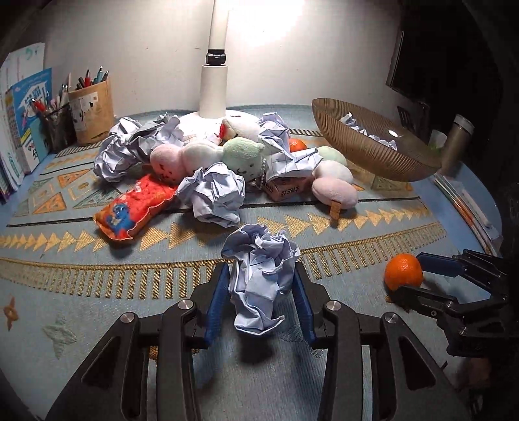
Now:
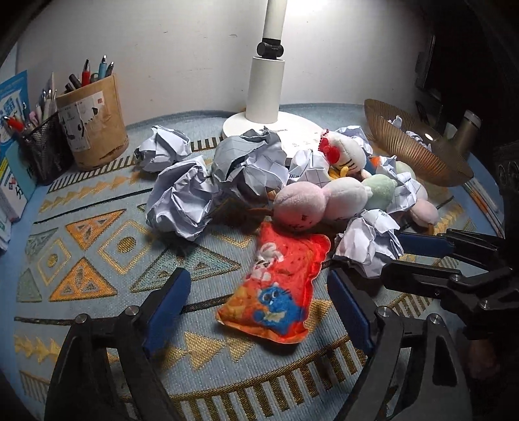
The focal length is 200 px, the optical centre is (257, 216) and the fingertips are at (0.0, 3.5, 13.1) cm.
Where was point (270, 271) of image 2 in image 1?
[127, 195]
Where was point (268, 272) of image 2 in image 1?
[125, 195]
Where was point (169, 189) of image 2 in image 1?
[104, 150]
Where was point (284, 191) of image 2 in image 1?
[154, 149]
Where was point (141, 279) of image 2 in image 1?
[80, 203]
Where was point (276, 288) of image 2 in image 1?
[124, 205]
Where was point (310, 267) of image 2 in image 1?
[155, 201]
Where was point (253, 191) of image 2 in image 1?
[143, 151]
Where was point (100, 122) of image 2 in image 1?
[93, 112]
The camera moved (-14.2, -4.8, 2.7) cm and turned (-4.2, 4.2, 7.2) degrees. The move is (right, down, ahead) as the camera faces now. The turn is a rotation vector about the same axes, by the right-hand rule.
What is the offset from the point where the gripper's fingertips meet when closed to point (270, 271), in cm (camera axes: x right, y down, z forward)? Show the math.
Match in image 1: (127, 195)
Lens distortion: too large to triangulate
Estimated depth ≈ 11.8 cm
Right of the camera ≈ 0.8 cm
Down from the camera ≈ 3.4 cm
From the fingertips = (right, down, depth) − fingertips = (0.8, 3.4, 11.8) − (0.0, 3.5, 13.1) = (0.8, -0.1, -1.3) cm
If I closed now, would that point be between the fingertips? yes
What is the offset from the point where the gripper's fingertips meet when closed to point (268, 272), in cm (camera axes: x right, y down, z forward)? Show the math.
Match in image 1: (125, 195)
Lens distortion: too large to triangulate
Estimated depth ≈ 11.7 cm
Right of the camera = (x − centre x) × depth / focal length = (268 − 257) × 11.7 / 200 = 0.6 cm
Down from the camera = (y − centre y) × depth / focal length = (272 − 216) × 11.7 / 200 = 3.3 cm
From the fingertips = (right, down, depth) − fingertips = (0.6, 3.3, 11.7) − (0.0, 3.5, 13.1) = (0.6, -0.2, -1.4) cm
If I closed now, would that point be between the fingertips? yes
